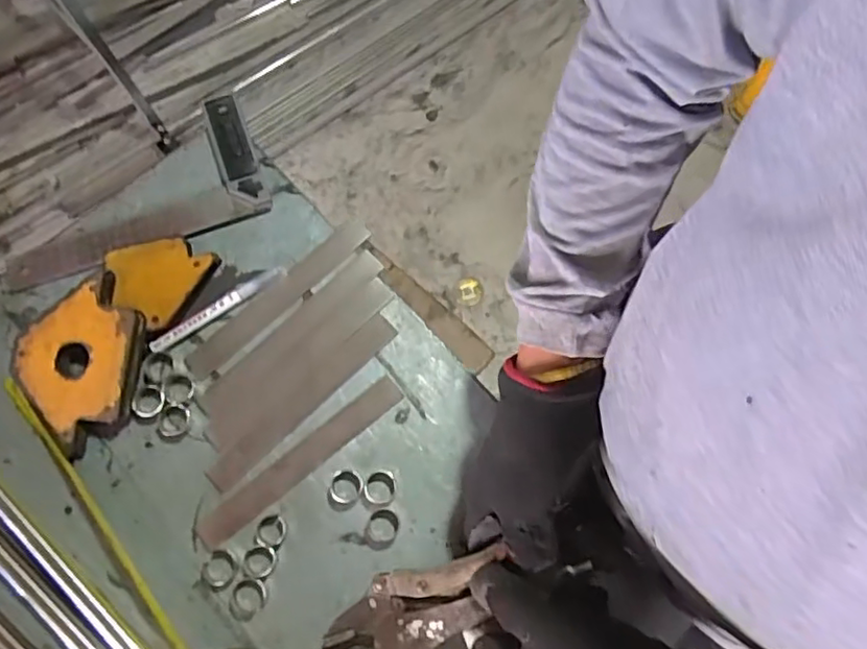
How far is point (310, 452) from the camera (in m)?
0.521
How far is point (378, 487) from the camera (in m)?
0.509
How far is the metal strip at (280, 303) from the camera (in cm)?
56.5
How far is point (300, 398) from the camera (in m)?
0.537
